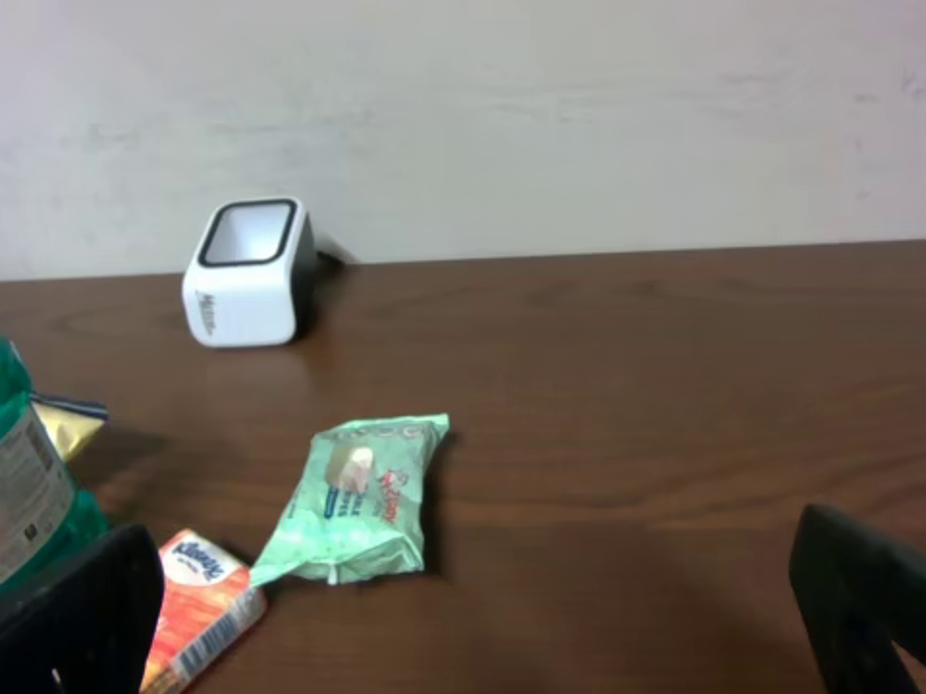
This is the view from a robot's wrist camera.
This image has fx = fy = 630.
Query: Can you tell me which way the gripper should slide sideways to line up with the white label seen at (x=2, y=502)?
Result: left
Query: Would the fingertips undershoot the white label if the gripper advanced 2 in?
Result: yes
